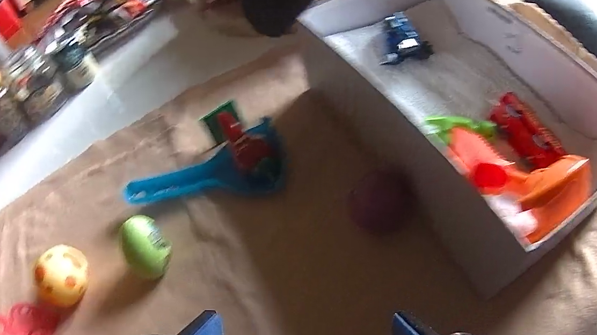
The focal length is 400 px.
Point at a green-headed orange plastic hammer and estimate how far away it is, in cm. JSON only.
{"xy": [466, 139], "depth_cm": 29.5}
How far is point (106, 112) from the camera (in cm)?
52.3
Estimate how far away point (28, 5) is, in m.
1.49
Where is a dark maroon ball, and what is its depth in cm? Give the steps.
Pixel: (380, 203)
Edge pixels: (356, 224), (410, 179)
Size in pixels = sqrt((410 - 356)^2 + (224 - 179)^2) = 70 px
Real size ≈ 6.3 cm
Depth = focal length * real size / size in pixels = 400 * 6.3 / 70 = 36.0 cm
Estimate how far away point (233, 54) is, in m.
0.53
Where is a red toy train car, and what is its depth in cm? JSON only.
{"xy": [525, 126], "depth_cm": 32.5}
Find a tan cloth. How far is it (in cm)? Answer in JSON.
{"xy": [297, 284], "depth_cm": 35.7}
